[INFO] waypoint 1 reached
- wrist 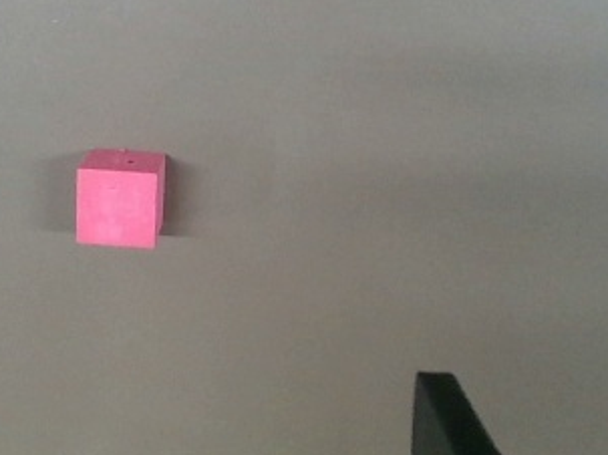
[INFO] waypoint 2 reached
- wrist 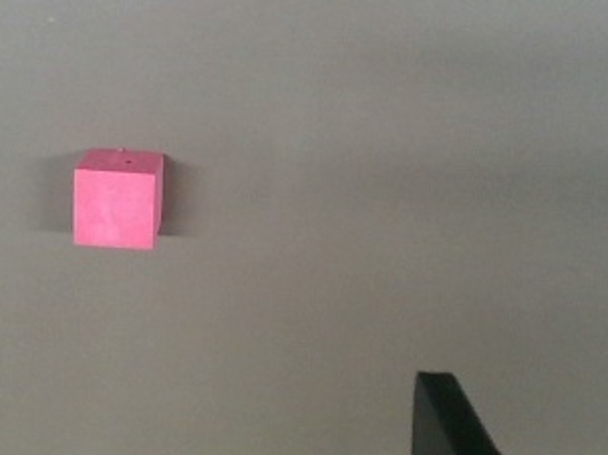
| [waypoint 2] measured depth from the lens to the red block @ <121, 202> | 57.5 cm. |
